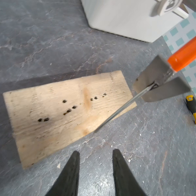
the wooden board near x=67, y=112 in-plane TCP correction (centimetres; use signs: + is right and up)	(-3.9, 0.2)
fingers to the wooden board near x=67, y=112 forward along the gripper's pointing direction (centimetres)	6.0
